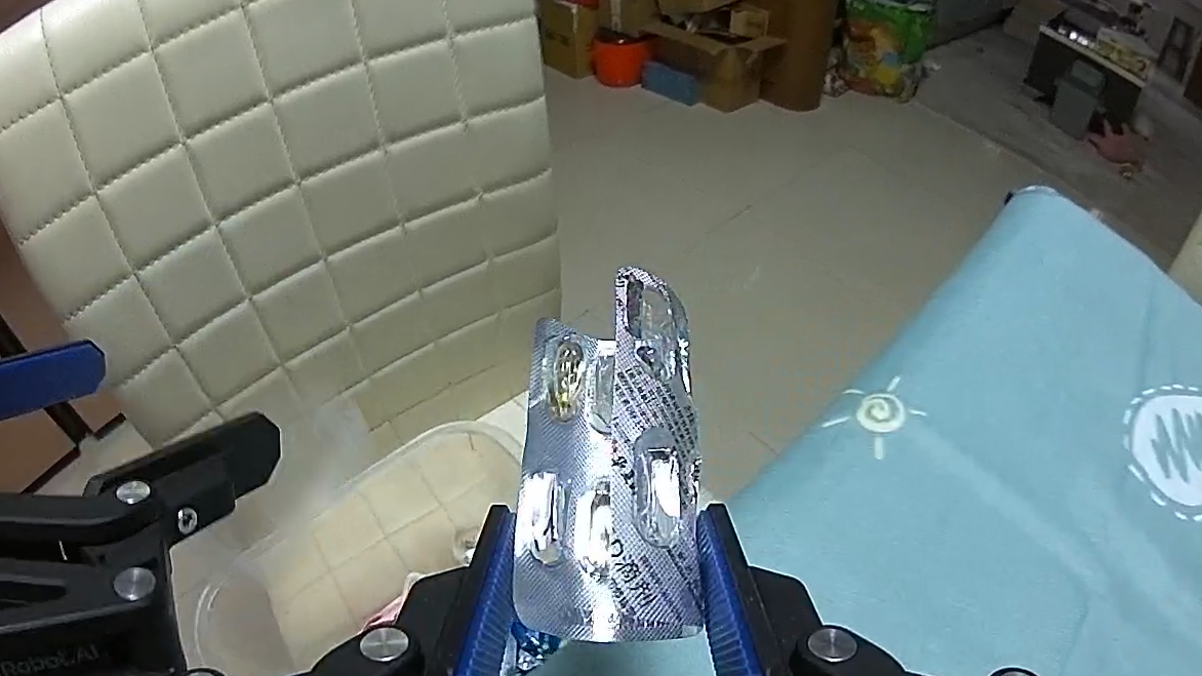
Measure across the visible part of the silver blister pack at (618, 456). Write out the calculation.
Actual size ≈ 3.5 cm
Edge pixels: (523, 456), (700, 456)
Size in pixels = 700 − 523 = 177 px
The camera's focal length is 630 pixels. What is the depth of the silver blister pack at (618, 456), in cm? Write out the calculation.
Distance from the camera = focal length × actual size ÷ size in pixels = 630 × 3.5 ÷ 177 = 12.5 cm
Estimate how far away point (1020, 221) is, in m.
0.371
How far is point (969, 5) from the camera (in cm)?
258.6
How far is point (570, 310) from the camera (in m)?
1.392
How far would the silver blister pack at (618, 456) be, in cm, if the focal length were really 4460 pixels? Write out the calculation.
Distance from the camera = focal length × actual size ÷ size in pixels = 4460 × 3.5 ÷ 177 = 88.2 cm
